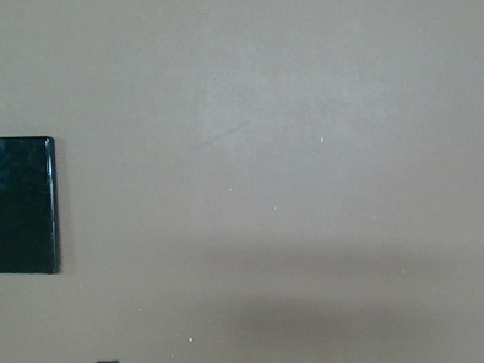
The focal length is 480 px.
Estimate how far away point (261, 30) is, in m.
0.52
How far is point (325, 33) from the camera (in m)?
0.52
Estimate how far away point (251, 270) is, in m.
0.55
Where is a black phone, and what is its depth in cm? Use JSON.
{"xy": [22, 173], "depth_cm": 53.1}
